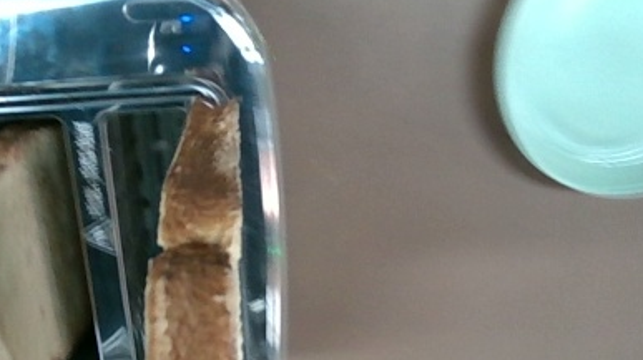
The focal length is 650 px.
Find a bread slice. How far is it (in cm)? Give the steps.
Location: (198, 354)
Edge pixels: (144, 352), (241, 350)
Apparent size = sqrt((241 - 144)**2 + (352 - 350)**2) = 97 px
Actual size ~ 1.9 cm
Distance from the camera = focal length * actual size / apparent size = 650 * 1.9 / 97 = 12.7 cm
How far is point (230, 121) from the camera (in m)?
0.175
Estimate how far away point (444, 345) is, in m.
0.527
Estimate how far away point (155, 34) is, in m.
0.247
